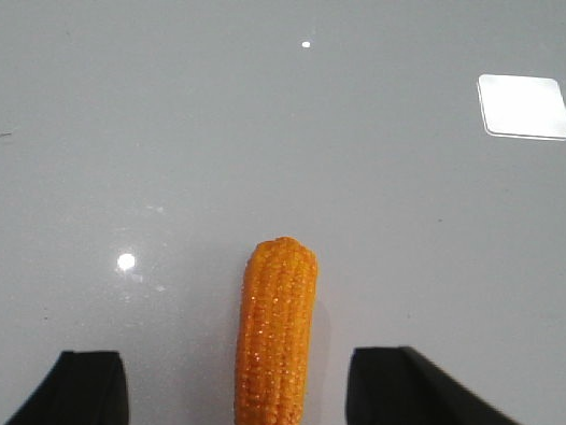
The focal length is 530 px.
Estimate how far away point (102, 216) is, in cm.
39.4
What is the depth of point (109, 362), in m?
0.108
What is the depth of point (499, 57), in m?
0.480
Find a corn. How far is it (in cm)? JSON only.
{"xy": [279, 284], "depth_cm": 31.4}
